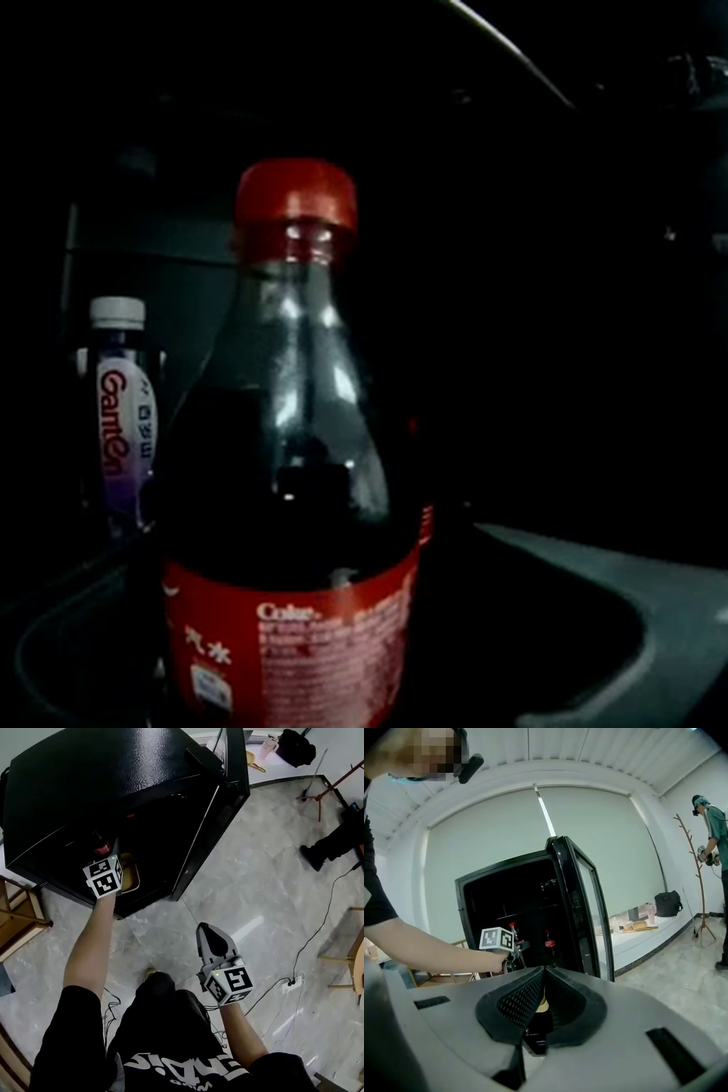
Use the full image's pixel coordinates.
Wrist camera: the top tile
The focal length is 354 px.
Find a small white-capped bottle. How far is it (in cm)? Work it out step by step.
Pixel: (121, 415)
Edges: (94, 417), (158, 411)
Size in the image = √((158 − 94)² + (417 − 411)²) = 64 px
Real size ≈ 3.2 cm
Depth = focal length × real size ÷ size in the image = 354 × 3.2 ÷ 64 = 17.7 cm
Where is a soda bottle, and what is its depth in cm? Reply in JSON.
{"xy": [281, 548], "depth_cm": 5.5}
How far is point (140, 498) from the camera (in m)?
0.168
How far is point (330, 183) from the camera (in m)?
0.073
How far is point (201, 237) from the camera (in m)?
0.246
